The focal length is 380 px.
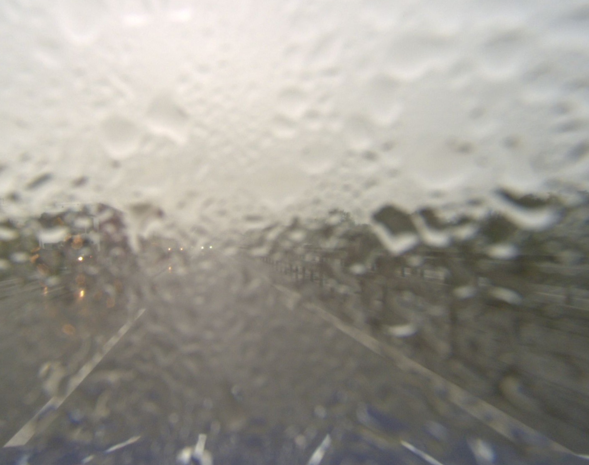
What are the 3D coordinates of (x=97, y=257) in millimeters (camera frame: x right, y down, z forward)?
(-10865, 1347, 18763)

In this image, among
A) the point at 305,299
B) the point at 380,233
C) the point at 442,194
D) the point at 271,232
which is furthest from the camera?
the point at 380,233

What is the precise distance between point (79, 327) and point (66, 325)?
1.17 ft

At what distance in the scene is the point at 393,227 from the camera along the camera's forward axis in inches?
2584

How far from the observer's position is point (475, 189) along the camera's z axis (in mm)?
2555

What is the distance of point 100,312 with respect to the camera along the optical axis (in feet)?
26.6

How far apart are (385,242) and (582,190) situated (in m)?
29.6

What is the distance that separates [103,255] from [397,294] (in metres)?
16.8

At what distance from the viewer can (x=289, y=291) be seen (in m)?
12.2

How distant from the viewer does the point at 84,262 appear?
17.1 m

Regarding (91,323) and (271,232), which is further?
(91,323)

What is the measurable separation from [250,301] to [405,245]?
176 ft

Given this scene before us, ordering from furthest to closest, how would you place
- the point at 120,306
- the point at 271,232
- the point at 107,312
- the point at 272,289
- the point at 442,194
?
the point at 272,289
the point at 120,306
the point at 107,312
the point at 271,232
the point at 442,194

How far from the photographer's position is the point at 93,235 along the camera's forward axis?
59.7 feet

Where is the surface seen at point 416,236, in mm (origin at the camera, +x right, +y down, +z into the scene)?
(15279, 729, 56372)

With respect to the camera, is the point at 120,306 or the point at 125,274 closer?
the point at 120,306

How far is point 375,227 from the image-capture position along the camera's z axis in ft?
241

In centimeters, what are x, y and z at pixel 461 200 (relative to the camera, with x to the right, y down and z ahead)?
(93, -18, 256)

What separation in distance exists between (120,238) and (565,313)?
23.4 meters

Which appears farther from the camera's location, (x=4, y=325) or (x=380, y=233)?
(x=380, y=233)

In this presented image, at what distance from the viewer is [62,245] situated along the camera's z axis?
1674 centimetres

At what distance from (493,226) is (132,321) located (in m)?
45.1

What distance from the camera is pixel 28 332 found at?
610 centimetres
